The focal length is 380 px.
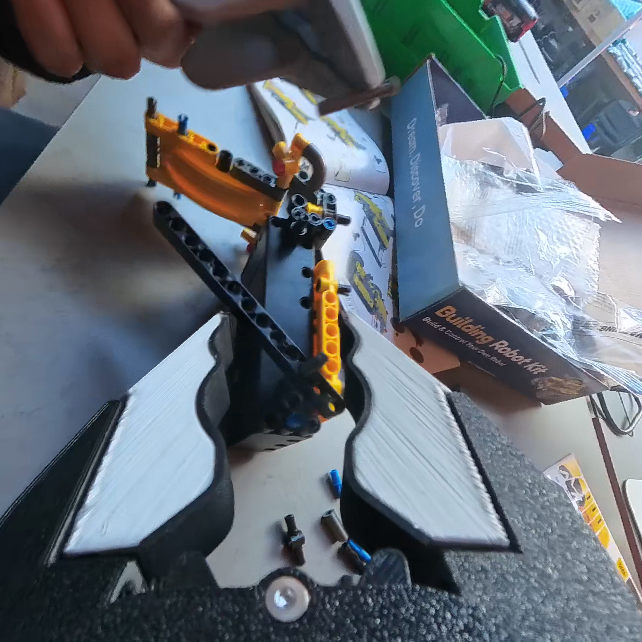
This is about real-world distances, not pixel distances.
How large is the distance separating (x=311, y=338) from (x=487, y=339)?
0.214 meters

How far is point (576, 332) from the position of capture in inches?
14.41

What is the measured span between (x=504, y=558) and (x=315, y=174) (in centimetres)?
18.1

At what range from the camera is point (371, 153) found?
15.31 inches

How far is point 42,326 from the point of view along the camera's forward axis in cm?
16.1

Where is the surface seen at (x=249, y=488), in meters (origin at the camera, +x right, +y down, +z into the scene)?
(-0.037, 0.086, 0.184)

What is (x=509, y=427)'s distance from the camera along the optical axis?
0.358 metres

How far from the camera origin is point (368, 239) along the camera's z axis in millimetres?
337

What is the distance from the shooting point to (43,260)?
0.174 metres

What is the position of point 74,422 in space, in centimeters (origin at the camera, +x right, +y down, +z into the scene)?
(-10.6, 4.3, 15.1)

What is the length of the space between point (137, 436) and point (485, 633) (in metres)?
0.069

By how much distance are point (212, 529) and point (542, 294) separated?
0.391m

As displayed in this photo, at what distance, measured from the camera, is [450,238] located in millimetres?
301

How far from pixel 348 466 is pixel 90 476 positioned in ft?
0.165

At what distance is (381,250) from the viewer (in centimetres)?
34.5

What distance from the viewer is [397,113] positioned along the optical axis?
451mm

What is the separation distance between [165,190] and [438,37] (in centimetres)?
39.7

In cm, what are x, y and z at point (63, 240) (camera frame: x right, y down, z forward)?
(-13.0, -4.0, 18.4)
